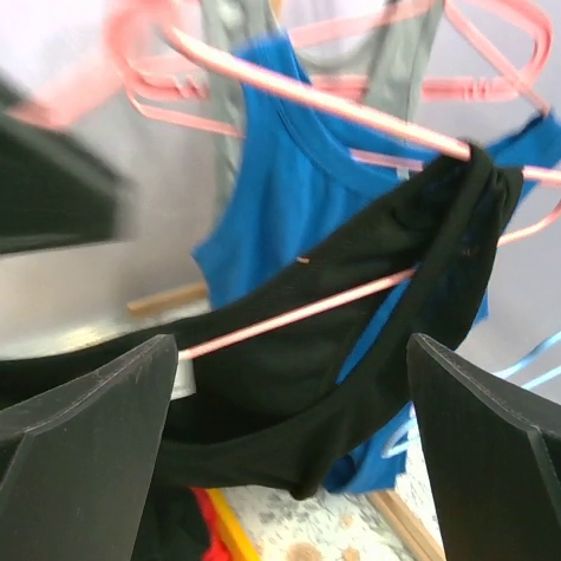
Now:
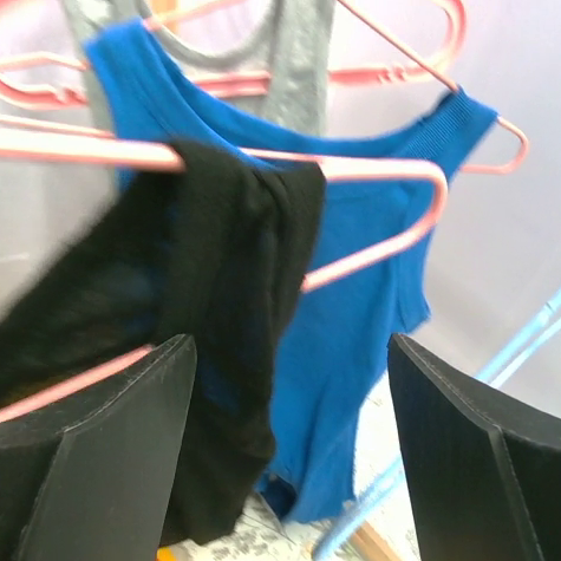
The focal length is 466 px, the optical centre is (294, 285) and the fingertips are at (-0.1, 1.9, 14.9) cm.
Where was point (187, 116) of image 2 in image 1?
[310, 120]
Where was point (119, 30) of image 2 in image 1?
[268, 41]
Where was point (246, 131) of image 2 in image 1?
[353, 136]
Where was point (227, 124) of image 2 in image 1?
[339, 129]
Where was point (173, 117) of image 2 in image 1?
[297, 119]
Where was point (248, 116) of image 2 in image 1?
[357, 123]
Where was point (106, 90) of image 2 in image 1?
[245, 91]
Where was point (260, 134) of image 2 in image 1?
[364, 139]
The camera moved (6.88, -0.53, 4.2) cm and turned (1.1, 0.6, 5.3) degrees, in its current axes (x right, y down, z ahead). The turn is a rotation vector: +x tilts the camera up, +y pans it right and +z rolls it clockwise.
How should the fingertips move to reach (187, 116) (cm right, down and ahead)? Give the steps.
Match in image 1: (310, 120)
Lens distortion: small
With the camera's turn undone = (310, 120) rotated by (-1.1, -0.6, -5.3) degrees = (290, 129)
Parallax in x = 290 - 187 = 103 px
Pixels from centre = 290 - 294 = -4 px
Depth = (focal length * move right - pixels from centre * move ahead) / parallax = (466 * 6.88 - (-4) * 4.2) / 103 = (3206.08 - (-16.8)) / 103 = 3222.88 / 103 = 31.3 cm
Right of the camera = (x - centre x) * depth / focal length = (187 - 294) * 31.3 / 466 = -7.2 cm
Down from the camera = (y - centre y) * depth / focal length = (116 - 285) * 31.3 / 466 = -11.4 cm
Offset = (right, down, depth) - fingertips = (-7.2, -11.4, 31.3) - (-0.1, 1.9, 14.9) = (-7.1, -13.3, 16.4) cm
Between the fingers? no
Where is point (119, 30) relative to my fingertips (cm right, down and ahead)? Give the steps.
Match in image 1: (268, 41)
Lens distortion: small
With the camera's turn undone = (268, 41) rotated by (-1.1, -0.6, -5.3) degrees = (242, 56)
Parallax in x = 242 - 119 = 123 px
Pixels from centre = 242 - 294 = -52 px
Depth = (focal length * move right - pixels from centre * move ahead) / parallax = (466 * 6.88 - (-52) * 4.2) / 123 = (3206.08 - (-218.4)) / 123 = 3424.48 / 123 = 27.8 cm
Right of the camera ≈ -10.6 cm
Down from the camera ≈ -15.4 cm
Offset = (right, down, depth) - fingertips = (-10.6, -15.4, 27.8) - (-0.1, 1.9, 14.9) = (-10.5, -17.3, 12.9) cm
Between the fingers? no
